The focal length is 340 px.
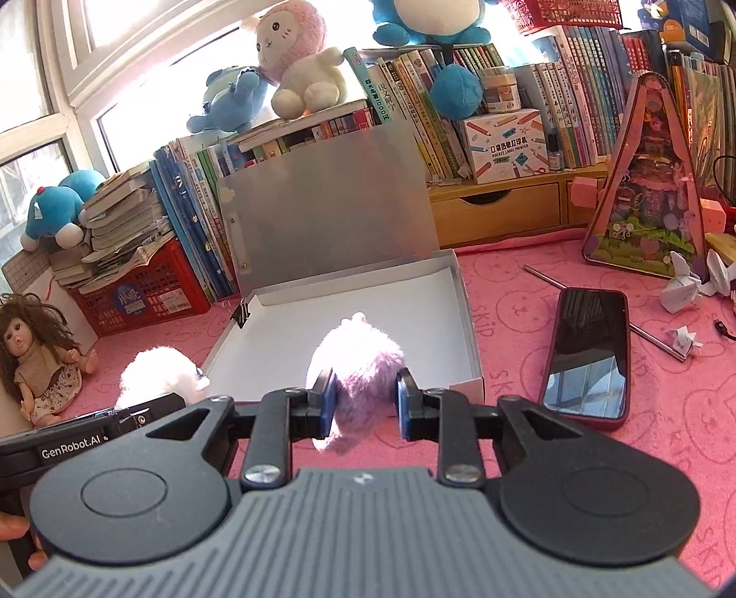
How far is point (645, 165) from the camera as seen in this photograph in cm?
27.3

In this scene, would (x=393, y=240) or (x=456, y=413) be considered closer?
(x=456, y=413)

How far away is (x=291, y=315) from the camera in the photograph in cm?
47.4

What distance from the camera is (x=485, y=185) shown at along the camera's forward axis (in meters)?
0.463

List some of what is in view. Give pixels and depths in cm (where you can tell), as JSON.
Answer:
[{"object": "purple fluffy plush", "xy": [357, 364], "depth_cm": 13.0}, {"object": "triangular pink case", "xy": [649, 198], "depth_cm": 28.9}, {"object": "phone", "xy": [587, 354], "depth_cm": 25.5}, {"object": "doll", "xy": [37, 354]}]

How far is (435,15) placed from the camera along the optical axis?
15.08 inches

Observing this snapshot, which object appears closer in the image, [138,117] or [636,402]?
[636,402]

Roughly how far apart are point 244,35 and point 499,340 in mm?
714

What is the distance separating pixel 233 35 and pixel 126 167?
1.497 feet

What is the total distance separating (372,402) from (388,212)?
0.377 meters

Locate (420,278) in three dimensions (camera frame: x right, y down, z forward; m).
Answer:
(0.075, -0.017, 0.456)

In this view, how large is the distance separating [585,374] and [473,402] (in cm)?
10.3

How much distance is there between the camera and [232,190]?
500 millimetres

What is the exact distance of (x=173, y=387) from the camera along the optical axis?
20.3 centimetres

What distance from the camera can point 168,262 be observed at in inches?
20.94

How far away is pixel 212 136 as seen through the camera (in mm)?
506

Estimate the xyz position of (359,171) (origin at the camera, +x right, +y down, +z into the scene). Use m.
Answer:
(-0.006, -0.169, 0.460)

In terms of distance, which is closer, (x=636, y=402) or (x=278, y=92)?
(x=636, y=402)
